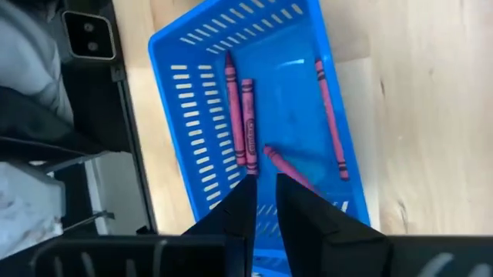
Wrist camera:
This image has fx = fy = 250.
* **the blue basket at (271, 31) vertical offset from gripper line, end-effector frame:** 6.6 centimeters up
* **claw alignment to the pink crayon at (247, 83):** 0.9 centimeters to the left, then 2.9 centimeters up
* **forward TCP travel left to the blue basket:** 9.5 centimeters
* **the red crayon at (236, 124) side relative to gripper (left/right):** left
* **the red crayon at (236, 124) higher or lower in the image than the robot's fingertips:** higher
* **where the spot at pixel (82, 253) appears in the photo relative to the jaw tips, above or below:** below
